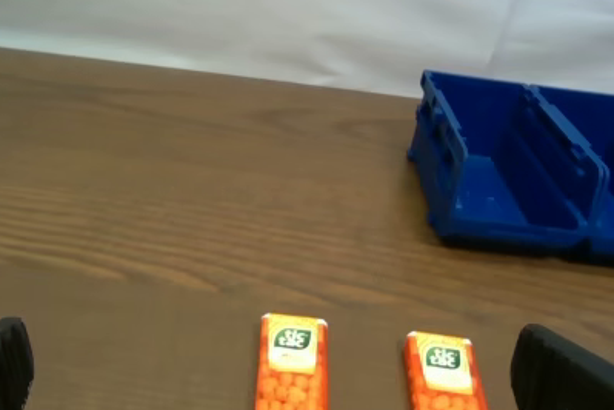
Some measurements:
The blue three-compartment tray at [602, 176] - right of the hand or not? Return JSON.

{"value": true}

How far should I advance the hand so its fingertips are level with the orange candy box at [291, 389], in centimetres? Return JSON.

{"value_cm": 10.8}

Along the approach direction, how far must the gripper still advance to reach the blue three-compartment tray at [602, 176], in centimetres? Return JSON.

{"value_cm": 24.6}

